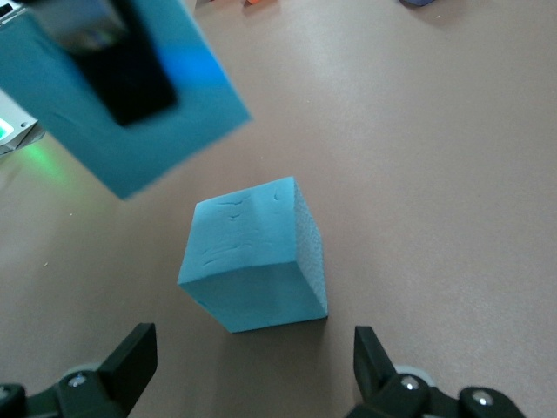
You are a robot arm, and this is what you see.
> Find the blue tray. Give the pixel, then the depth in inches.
There isn't a blue tray in this view.
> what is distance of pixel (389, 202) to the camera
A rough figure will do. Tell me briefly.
Maybe 9 in.
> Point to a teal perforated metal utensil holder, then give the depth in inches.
No teal perforated metal utensil holder in view, so I can't say.
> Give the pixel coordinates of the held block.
(130, 157)
